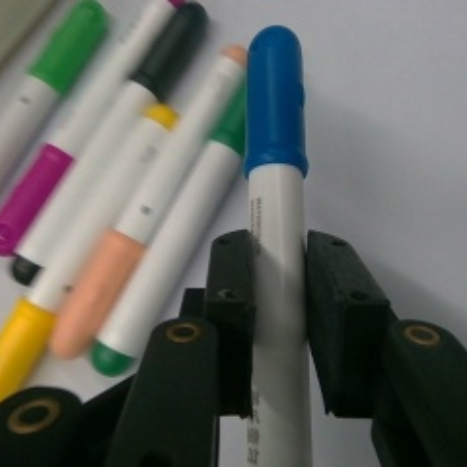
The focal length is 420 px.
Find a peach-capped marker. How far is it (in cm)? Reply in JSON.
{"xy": [121, 244], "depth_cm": 15.1}
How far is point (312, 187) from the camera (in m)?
0.16
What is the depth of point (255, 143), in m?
0.11
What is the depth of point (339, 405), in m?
0.07
